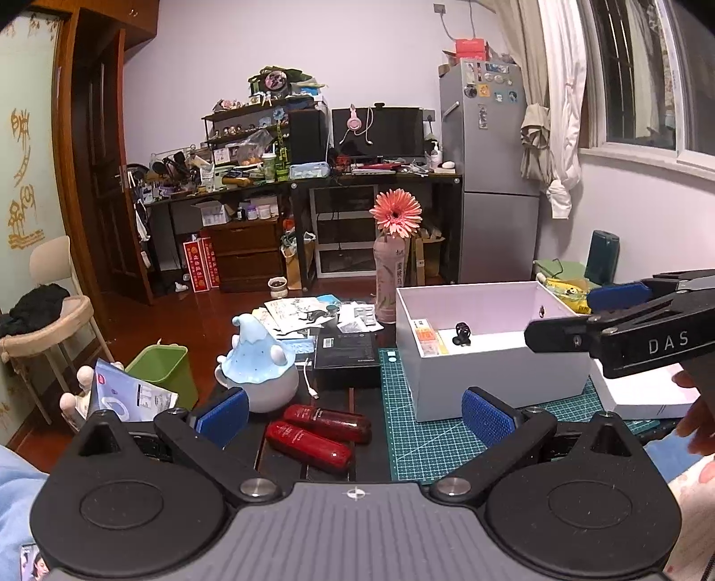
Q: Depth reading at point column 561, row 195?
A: 140 cm.
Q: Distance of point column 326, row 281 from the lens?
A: 225 cm.
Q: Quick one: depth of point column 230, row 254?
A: 203 cm.
